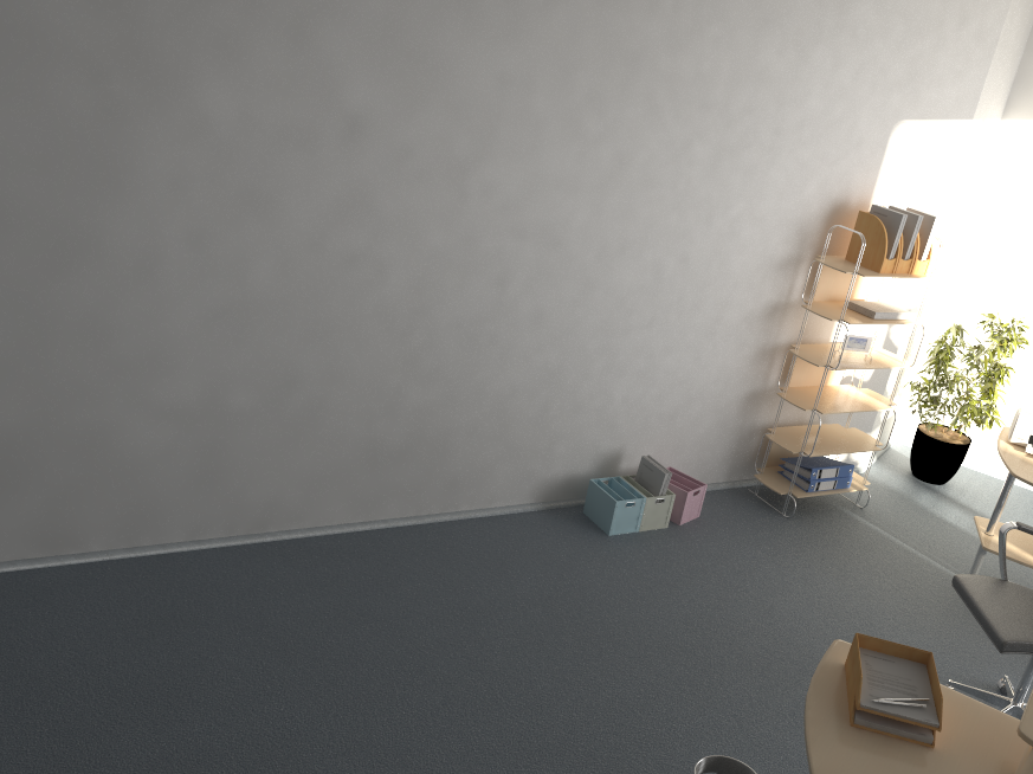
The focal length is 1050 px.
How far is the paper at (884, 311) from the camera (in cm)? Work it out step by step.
Edge pixels: (848, 304), (911, 317)
Actual size ≈ 34.6 cm
Size in pixels = √((911 - 848)² + (317 - 304)²) = 64 px
Distance from the camera = focal length · actual size / size in pixels = 1050 · 34.6 / 64 = 567.7 cm
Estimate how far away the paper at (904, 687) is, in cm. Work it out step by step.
Edge pixels: (858, 700), (939, 721)
Actual size ≈ 23.5 cm
Size in pixels = √((939 - 858)² + (721 - 700)²) = 84 px
Distance from the camera = focal length · actual size / size in pixels = 1050 · 23.5 / 84 = 293.8 cm
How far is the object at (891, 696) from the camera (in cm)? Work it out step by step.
Edge pixels: (856, 701), (939, 723)
Actual size ≈ 24.2 cm
Size in pixels = √((939 - 856)² + (723 - 701)²) = 86 px
Distance from the camera = focal length · actual size / size in pixels = 1050 · 24.2 / 86 = 295.5 cm
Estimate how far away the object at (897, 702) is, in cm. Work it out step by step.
Edge pixels: (872, 701), (929, 701)
Actual size ≈ 15.5 cm
Size in pixels = 929 - 872 = 57 px
Distance from the camera = focal length · actual size / size in pixels = 1050 · 15.5 / 57 = 285.5 cm
